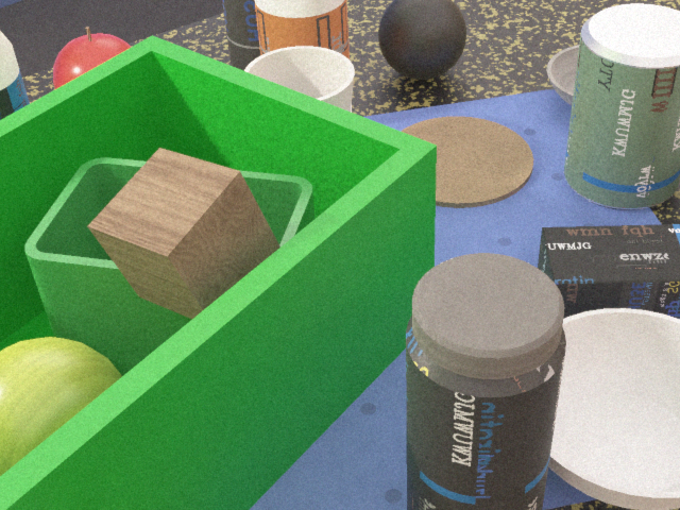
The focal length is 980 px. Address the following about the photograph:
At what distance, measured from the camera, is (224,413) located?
0.417 m

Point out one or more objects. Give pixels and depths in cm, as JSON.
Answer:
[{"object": "can", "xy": [633, 104], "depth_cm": 56.9}, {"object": "coaster", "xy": [475, 159], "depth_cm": 66.6}, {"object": "bowl", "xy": [653, 411], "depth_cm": 49.4}, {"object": "jar", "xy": [482, 384], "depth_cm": 35.3}]

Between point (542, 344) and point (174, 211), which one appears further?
point (174, 211)

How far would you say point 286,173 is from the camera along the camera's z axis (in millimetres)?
547

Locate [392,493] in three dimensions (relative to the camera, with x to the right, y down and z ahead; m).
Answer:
(0.025, 0.114, 0.470)

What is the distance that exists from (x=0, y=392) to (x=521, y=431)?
0.725 feet

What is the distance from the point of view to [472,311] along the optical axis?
1.175ft

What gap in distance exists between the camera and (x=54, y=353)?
44.0 cm

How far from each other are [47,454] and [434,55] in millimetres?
461

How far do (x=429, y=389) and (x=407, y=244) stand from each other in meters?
0.141

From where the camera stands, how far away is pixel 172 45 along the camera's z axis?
567 mm

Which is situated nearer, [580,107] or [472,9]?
[580,107]

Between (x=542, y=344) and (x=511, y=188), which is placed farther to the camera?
(x=511, y=188)

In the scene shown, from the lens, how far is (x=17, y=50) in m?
2.752

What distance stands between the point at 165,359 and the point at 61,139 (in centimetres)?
20.5

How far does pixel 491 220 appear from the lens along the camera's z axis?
622 mm

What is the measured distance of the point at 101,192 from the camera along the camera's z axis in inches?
21.36

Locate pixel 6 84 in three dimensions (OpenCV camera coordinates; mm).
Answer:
(-201, -103, 596)
